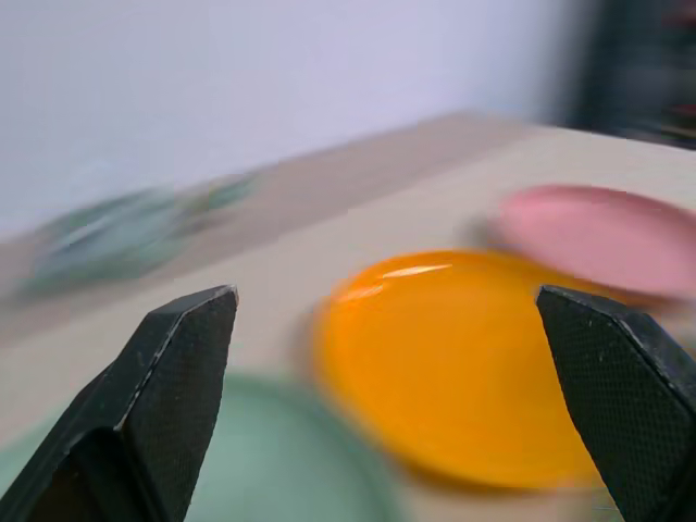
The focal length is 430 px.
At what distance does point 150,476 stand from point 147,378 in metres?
0.014

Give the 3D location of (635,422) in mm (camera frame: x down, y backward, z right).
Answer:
(25, -67, 45)

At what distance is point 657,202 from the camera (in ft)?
1.385

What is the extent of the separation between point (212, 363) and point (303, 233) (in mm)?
337

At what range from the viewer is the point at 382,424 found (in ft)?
0.689

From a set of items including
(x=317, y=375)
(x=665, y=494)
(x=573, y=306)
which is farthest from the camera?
(x=317, y=375)

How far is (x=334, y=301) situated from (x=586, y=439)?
0.214 m

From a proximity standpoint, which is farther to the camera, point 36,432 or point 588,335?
point 36,432

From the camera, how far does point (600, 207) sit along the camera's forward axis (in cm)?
43.6

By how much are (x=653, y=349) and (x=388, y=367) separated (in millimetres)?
196

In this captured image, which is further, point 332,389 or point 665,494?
point 332,389

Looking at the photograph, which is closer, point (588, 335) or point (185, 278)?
point (588, 335)

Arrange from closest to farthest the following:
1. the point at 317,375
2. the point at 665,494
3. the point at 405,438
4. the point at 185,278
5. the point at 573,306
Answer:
the point at 665,494
the point at 573,306
the point at 405,438
the point at 317,375
the point at 185,278

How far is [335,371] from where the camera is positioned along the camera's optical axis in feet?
0.787

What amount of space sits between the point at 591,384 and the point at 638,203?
1.435 feet

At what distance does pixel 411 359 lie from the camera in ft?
0.865

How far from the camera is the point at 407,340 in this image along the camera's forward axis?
27.7 cm

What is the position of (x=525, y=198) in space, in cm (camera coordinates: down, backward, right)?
(-6.5, -42.3, 17.6)

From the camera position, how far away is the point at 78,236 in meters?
0.405

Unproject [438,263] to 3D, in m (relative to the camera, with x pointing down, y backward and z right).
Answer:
(0.000, -0.334, 0.070)

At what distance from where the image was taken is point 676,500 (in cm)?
6.1

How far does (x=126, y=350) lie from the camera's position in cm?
6.7
